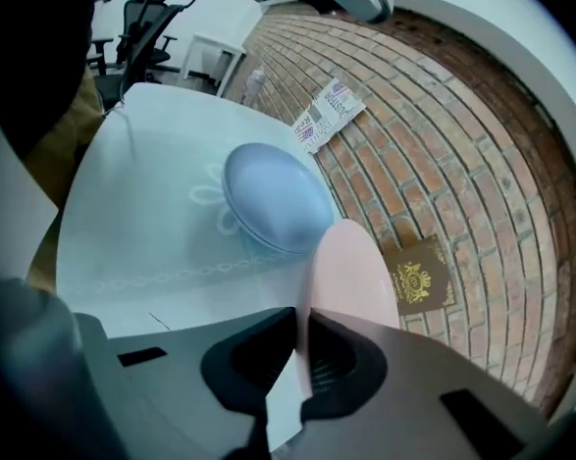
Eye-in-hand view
[request] Find the blue plate and give the pixel.
[reply] (275, 197)
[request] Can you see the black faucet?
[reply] No.
[request] Distance from camera to the brown hardback book: does it exceed 110 millimetres?
[reply] Yes.
[request] Estimate depth: the point at (355, 176). I need it in millimeters. Roughly is fine.
[reply] 426 millimetres.
[request] Which of these is closer to the viewer: the point at (169, 211) or the point at (378, 139)?
[reply] The point at (169, 211).
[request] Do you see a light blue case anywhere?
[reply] No.
